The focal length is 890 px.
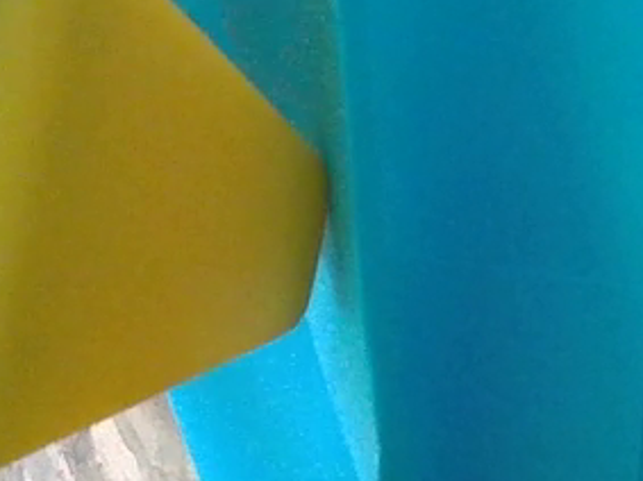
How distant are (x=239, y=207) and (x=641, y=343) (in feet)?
0.133

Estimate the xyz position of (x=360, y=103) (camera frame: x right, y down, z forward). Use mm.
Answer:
(5, -16, 106)

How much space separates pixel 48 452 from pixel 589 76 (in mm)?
112

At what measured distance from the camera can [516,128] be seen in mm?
92

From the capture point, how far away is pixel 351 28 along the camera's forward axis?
0.108 meters

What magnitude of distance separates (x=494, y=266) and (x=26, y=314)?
0.054 m

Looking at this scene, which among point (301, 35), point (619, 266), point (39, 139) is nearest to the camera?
point (39, 139)

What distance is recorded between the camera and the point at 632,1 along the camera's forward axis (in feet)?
0.277

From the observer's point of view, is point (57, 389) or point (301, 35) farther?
point (301, 35)

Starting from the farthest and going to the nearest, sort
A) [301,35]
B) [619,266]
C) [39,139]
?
[301,35] > [619,266] > [39,139]

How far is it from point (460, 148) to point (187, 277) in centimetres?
4.2

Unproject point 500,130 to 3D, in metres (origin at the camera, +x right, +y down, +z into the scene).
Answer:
(0.019, -0.012, 0.093)

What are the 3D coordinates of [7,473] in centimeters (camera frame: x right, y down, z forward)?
(-5.6, 4.2, 16.2)

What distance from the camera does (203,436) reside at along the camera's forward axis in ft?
0.402

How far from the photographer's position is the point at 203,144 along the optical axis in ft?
0.208

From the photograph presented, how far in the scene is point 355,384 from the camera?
102 millimetres

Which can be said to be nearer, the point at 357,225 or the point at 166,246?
the point at 166,246

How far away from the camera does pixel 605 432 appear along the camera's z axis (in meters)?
0.084

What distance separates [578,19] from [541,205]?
19 mm

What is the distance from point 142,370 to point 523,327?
4.3cm

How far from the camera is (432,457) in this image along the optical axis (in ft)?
0.315

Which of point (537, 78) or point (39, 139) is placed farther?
point (537, 78)

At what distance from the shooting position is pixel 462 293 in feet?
0.312
